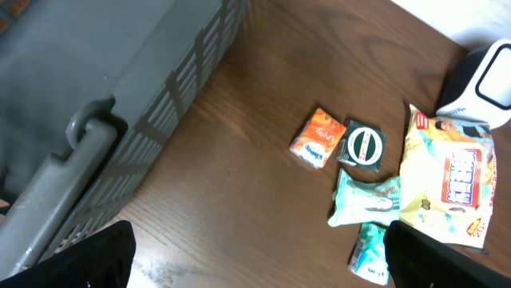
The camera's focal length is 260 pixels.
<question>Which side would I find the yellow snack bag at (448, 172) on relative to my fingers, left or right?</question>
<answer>right</answer>
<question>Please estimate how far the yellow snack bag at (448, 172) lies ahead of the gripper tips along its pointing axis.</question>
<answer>25.1 centimetres</answer>
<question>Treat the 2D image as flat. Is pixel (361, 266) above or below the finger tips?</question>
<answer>below</answer>
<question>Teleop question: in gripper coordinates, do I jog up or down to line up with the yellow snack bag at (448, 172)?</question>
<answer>down</answer>
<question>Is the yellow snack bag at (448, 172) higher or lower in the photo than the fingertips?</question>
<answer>higher</answer>
